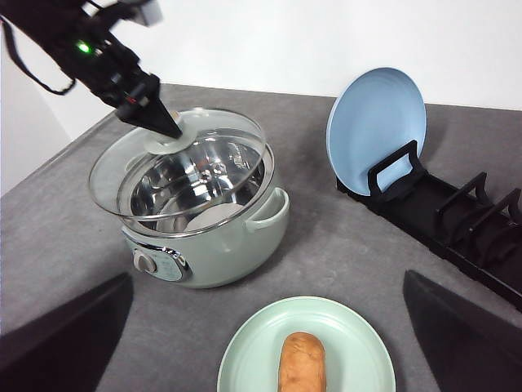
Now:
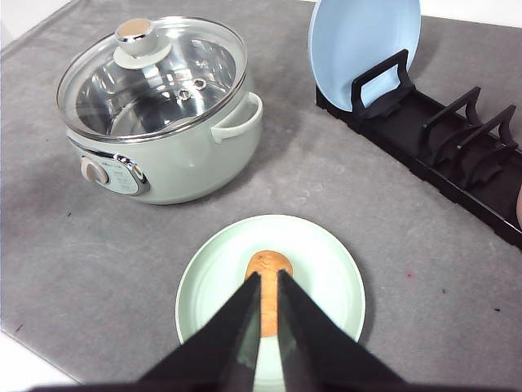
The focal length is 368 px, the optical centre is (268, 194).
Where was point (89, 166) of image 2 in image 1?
[140, 257]
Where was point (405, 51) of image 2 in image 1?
[415, 142]
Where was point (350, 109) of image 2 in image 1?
[368, 194]
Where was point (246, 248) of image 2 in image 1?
[280, 329]
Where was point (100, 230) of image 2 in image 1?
[146, 314]
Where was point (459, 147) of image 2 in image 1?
[471, 229]
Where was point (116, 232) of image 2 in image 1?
[160, 315]
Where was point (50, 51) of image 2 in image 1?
[102, 150]
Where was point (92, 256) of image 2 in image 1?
[139, 339]
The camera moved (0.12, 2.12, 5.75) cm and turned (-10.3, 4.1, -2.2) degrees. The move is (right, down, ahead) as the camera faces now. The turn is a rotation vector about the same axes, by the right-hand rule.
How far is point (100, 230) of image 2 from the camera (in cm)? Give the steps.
Match in image 1: (146, 314)
Lens distortion: small
With the camera's turn undone = (146, 314) rotated by (10.3, -4.1, 2.2) degrees = (118, 241)
Shift in x = 118 - 100 = 18 px
Pixels from centre = 118 - 268 = -150 px
Depth = (focal length * move right - pixels from centre * move ahead) / shift = (368 * 0.12 - (-150) * 5.75) / 18 = (44.16 - (-862.5)) / 18 = 906.66 / 18 = 50.4 cm
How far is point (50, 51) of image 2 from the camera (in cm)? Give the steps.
Match in image 1: (102, 150)
Lens distortion: small
With the camera's turn undone = (102, 150) rotated by (10.3, -4.1, 2.2) degrees = (65, 70)
Shift in y = 70 - 51 = 19 px
Pixels from centre = 70 - 194 = -124 px
Depth = (focal length * move down - pixels from centre * move ahead) / shift = (368 * 2.12 - (-124) * 5.75) / 19 = (780.16 - (-713)) / 19 = 1493.16 / 19 = 78.6 cm
